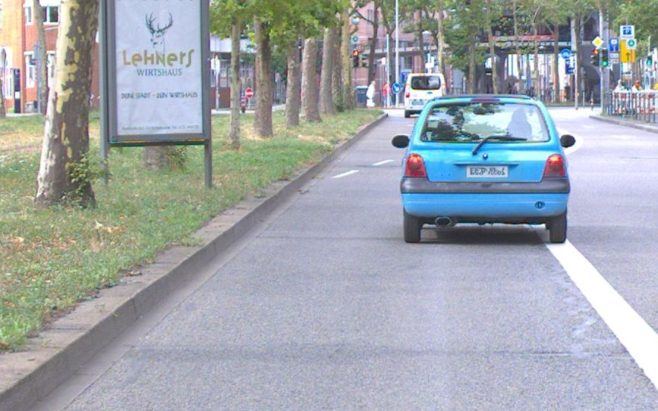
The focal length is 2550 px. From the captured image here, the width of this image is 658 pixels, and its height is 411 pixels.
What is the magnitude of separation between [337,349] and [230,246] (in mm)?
6804

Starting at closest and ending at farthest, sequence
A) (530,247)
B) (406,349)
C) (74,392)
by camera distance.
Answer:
(74,392), (406,349), (530,247)

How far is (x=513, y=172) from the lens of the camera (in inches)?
904

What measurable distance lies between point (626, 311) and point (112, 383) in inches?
206

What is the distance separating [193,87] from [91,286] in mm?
14886

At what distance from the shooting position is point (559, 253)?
22.7m

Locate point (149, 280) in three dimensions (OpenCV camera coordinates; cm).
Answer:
(-122, 50, 1735)

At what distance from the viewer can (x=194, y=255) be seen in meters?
19.8

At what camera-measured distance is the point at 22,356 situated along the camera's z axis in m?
12.6

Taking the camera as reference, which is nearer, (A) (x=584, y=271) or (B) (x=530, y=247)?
(A) (x=584, y=271)

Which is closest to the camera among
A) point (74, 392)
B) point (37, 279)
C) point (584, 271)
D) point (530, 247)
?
point (74, 392)

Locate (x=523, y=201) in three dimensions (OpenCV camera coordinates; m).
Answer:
(1.76, -0.03, 22.98)

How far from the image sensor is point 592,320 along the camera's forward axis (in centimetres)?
1626

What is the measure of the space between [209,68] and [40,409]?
19265mm

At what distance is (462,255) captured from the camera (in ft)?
73.1

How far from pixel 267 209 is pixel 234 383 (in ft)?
45.9

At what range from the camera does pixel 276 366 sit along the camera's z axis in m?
13.6

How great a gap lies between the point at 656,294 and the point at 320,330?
3550mm

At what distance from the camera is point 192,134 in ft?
99.9

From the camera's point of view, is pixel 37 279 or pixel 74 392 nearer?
pixel 74 392

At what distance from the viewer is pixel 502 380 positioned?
12845 mm

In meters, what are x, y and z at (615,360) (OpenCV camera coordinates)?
(1.58, 0.85, 13.99)

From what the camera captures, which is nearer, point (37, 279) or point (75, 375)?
point (75, 375)
